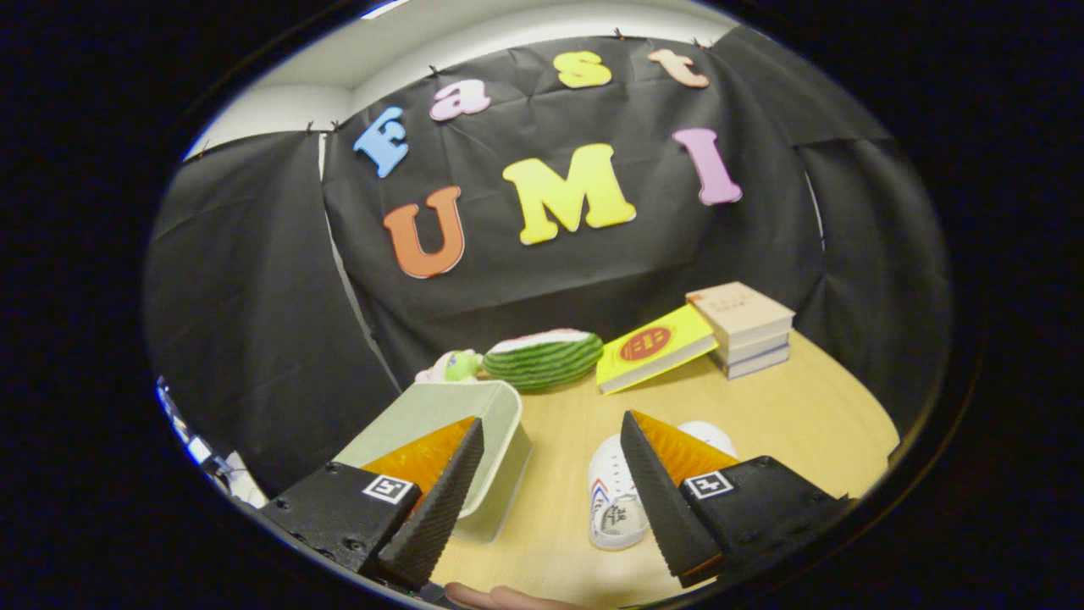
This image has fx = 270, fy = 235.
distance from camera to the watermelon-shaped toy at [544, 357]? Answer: 59.6 cm
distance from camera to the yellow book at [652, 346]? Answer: 57.0 cm
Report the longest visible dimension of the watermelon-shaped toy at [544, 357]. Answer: 28.7 cm
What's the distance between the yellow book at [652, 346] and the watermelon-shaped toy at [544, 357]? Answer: 24.3 cm
